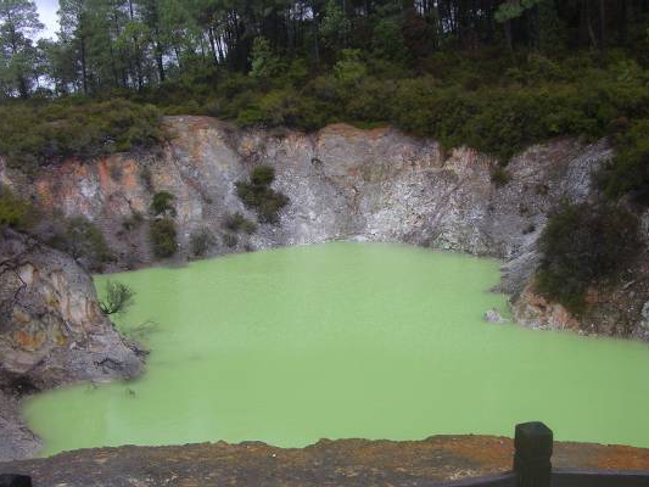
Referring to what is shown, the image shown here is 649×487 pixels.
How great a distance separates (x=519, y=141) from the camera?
2779 centimetres

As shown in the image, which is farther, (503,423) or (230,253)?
(230,253)

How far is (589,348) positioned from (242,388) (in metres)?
8.11

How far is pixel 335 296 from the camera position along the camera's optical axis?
20175mm

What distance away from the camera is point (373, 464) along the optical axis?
863cm

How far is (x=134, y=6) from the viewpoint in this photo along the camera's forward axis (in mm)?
44287

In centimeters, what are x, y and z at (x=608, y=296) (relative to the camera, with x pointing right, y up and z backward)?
(721, -135, -1622)

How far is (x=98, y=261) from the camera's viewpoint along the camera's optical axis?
26047 mm

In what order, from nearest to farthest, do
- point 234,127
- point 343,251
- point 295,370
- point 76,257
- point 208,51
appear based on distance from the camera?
point 295,370 < point 76,257 < point 343,251 < point 234,127 < point 208,51

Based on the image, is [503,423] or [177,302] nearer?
[503,423]

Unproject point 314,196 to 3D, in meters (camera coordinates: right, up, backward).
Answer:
(-0.50, 2.41, -32.72)

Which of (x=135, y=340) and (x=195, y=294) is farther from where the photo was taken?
(x=195, y=294)

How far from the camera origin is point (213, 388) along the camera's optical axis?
13.2 m

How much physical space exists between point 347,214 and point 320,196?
1757 mm

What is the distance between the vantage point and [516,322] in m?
16.9

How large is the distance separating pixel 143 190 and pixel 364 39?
18.9m

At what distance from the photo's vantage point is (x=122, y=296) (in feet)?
56.7

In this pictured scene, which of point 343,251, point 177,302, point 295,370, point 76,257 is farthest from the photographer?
point 343,251

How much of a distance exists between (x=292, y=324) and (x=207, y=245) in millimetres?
12496

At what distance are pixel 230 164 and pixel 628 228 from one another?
68.8 ft

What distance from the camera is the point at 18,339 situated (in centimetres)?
1336

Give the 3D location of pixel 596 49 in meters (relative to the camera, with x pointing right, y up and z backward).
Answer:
(13.82, 9.89, -32.47)

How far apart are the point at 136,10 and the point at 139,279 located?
27.0 meters
